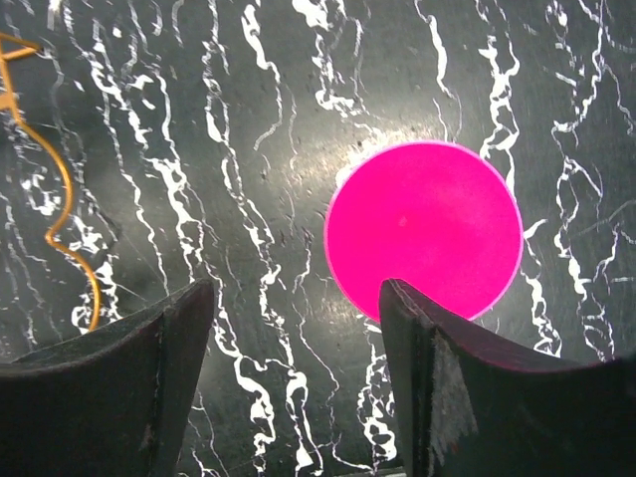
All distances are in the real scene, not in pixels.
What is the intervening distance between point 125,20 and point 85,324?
11.18 inches

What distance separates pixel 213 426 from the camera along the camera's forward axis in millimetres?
373

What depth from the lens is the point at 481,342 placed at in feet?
0.28

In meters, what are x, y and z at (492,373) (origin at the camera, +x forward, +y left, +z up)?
(0.062, -0.028, -0.022)

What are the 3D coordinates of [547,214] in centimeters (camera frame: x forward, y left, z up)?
(31.4, -18.6, 1.9)

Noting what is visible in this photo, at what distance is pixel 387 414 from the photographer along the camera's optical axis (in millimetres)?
350

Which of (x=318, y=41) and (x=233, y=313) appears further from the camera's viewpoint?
(x=233, y=313)

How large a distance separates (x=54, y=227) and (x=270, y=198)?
212mm

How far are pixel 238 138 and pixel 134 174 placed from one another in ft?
0.34

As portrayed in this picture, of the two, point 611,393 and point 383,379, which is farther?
point 383,379

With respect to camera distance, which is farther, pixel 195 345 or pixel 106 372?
pixel 195 345

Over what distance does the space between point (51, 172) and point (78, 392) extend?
1.260 feet

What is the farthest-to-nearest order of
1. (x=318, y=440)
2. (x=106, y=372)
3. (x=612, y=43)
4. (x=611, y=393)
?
(x=318, y=440) → (x=612, y=43) → (x=106, y=372) → (x=611, y=393)

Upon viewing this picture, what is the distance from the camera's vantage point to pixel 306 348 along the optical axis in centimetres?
35.3

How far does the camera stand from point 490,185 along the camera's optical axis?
0.546ft

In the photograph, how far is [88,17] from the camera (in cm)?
34.6

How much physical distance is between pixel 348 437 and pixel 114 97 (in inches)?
14.79

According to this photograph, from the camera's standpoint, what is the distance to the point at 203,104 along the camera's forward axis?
1.119 feet

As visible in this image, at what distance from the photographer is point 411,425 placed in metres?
0.11

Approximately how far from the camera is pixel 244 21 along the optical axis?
32.9cm

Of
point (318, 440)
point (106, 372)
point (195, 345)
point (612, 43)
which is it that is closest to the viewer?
point (106, 372)

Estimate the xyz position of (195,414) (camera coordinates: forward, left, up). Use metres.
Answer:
(0.374, 0.118, -0.170)

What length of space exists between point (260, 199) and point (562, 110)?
25.5 cm
